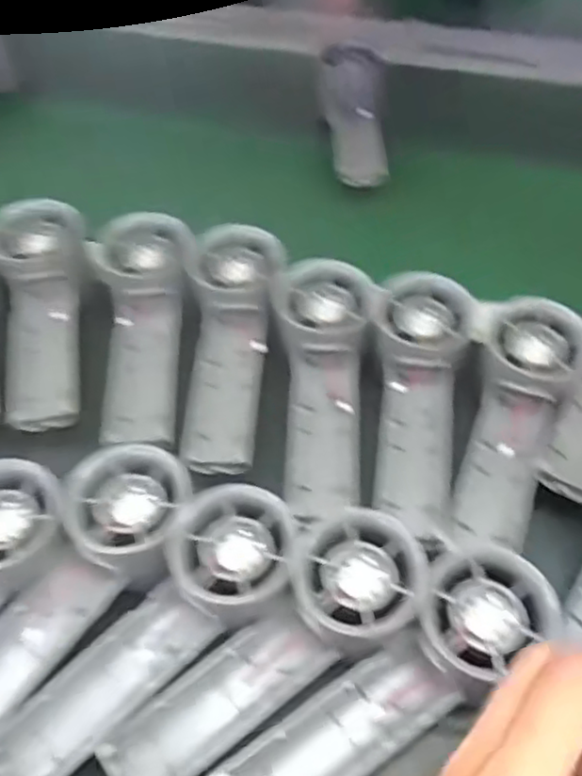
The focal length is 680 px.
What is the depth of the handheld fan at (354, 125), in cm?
56.3
